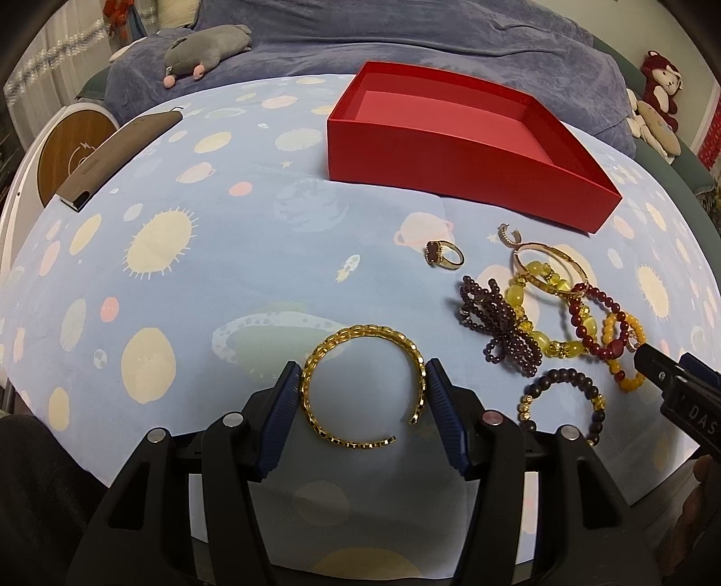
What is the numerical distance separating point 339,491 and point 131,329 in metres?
0.153

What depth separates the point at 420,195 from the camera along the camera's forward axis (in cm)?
18.8

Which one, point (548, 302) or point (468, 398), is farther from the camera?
point (548, 302)

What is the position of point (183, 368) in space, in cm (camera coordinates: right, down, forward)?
(-9.5, 4.1, 12.2)

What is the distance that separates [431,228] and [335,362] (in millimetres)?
104

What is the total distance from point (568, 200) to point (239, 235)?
24.3 cm

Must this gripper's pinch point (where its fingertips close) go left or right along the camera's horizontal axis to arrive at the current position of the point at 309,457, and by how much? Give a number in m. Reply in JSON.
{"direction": "left", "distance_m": 0.023}

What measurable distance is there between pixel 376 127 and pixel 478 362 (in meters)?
0.147

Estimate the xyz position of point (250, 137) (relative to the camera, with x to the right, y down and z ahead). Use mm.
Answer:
(-115, -161, 239)

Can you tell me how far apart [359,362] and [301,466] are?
57 mm

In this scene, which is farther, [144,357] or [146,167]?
[146,167]

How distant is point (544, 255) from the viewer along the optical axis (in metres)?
0.169

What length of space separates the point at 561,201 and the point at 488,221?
0.069 meters

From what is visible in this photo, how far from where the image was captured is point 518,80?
652mm

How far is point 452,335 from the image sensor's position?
13.6 cm

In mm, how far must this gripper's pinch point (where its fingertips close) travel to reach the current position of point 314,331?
29

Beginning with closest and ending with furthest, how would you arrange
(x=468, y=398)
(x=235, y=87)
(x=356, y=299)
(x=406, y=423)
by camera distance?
(x=468, y=398), (x=406, y=423), (x=356, y=299), (x=235, y=87)

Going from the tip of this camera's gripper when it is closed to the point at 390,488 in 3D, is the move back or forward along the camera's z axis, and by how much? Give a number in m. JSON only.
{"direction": "back", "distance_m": 0.033}

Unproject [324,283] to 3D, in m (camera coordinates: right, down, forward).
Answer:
(-0.020, -0.005, 0.152)

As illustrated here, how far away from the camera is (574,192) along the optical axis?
0.508 feet

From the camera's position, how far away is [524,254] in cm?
16.7

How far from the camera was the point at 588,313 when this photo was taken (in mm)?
140

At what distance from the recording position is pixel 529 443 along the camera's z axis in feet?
0.208

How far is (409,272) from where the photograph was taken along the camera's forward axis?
15.5cm

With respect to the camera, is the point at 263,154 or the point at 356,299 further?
the point at 263,154

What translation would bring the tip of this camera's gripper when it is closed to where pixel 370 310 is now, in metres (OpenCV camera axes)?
(0.005, -0.026, 0.013)

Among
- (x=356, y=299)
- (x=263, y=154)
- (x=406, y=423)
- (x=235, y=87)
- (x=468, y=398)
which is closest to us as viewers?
(x=468, y=398)
